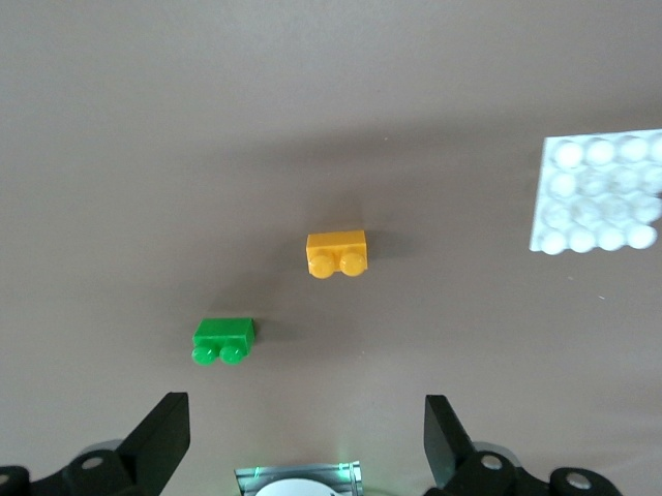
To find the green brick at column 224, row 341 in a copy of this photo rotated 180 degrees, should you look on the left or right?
Right.

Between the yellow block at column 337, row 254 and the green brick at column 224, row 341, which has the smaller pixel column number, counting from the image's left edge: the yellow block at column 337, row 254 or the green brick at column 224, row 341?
The green brick.

